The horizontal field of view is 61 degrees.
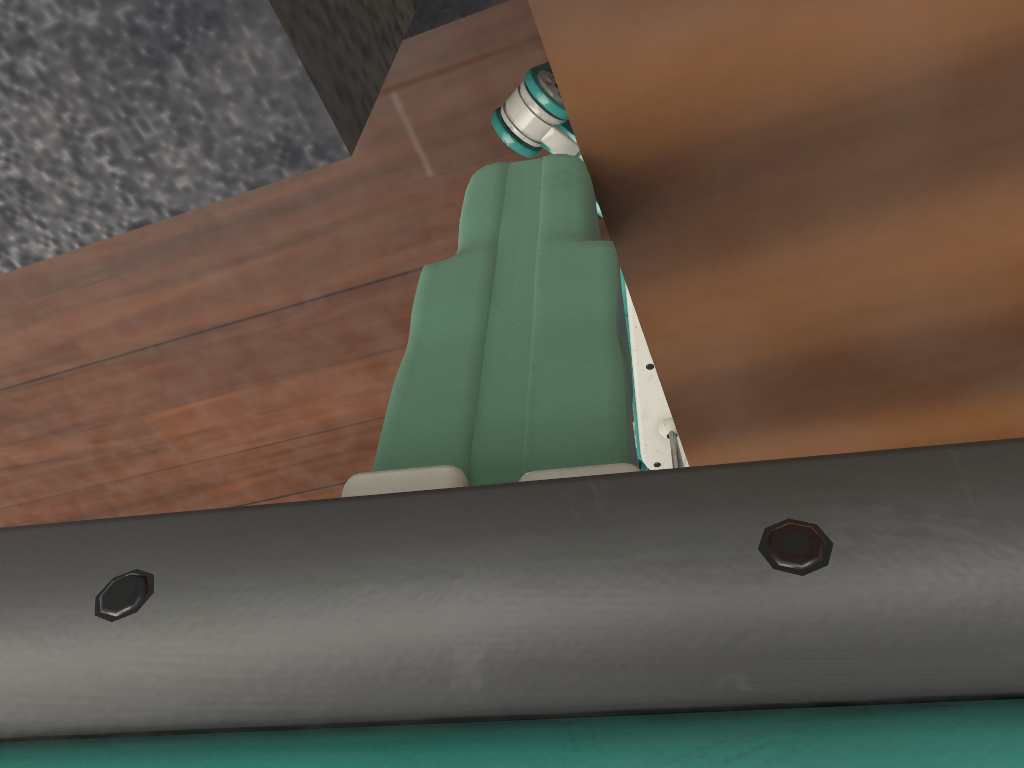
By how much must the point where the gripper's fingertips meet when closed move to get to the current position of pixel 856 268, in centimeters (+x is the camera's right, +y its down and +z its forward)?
(5.7, 1.0, 0.3)

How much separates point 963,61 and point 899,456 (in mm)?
92

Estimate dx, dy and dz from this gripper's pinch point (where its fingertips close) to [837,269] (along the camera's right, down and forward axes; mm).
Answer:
(53, 10, 4)

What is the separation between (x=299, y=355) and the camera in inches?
51.27

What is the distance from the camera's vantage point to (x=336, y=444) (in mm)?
1425

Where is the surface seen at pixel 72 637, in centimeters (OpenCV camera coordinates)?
(-3.3, 1.9, 6.5)

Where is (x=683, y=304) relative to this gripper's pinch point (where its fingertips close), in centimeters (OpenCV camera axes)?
(2.8, 1.5, 1.1)

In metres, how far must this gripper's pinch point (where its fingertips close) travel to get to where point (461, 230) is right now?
0.024

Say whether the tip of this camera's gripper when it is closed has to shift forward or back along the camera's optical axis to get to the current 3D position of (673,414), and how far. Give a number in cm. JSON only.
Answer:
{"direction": "forward", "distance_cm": 2.9}

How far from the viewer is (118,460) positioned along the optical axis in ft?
4.879

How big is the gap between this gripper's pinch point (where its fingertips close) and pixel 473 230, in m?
0.025

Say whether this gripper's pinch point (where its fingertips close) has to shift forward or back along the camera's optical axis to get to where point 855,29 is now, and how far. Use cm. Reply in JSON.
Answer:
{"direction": "back", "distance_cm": 2.3}

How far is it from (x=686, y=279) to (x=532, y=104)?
2.108 ft

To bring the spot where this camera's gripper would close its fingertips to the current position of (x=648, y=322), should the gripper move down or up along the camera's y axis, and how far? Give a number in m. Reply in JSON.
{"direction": "down", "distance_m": 0.018}

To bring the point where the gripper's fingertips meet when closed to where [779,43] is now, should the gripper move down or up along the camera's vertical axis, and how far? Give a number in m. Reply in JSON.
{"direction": "up", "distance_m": 0.021}

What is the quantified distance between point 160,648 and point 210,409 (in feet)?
4.610

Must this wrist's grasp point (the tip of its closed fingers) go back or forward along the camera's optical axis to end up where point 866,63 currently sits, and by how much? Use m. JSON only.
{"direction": "back", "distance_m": 0.020}

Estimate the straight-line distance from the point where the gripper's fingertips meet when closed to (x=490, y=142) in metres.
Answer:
0.944

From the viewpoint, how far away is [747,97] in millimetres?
134

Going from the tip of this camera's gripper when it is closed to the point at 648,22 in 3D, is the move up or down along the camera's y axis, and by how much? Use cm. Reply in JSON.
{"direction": "up", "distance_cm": 2.3}
